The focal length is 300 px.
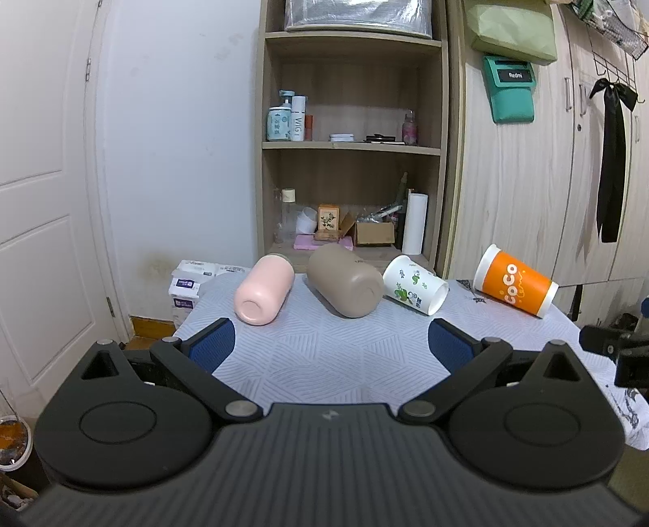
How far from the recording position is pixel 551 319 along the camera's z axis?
389mm

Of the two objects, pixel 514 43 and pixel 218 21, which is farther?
pixel 218 21

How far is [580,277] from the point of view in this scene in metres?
0.783

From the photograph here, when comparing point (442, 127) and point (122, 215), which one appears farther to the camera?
point (122, 215)

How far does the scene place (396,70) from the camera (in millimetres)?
902

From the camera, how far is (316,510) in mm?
34

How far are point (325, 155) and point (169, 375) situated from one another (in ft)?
3.323

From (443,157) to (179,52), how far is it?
3.605 feet

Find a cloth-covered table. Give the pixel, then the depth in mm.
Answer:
[333, 357], 331 mm

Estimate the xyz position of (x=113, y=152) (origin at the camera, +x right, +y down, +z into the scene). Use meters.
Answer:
(-0.976, -0.449, 1.064)

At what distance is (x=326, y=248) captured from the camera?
17.79 inches

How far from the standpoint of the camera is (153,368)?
0.082 meters

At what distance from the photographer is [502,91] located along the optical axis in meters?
0.581

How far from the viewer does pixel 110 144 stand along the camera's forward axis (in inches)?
41.36

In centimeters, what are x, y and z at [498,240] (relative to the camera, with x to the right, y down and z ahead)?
(46.9, -3.0, 74.4)

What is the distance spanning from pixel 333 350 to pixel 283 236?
67.0cm

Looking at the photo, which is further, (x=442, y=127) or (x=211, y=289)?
(x=442, y=127)

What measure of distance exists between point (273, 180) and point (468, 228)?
57.9 centimetres
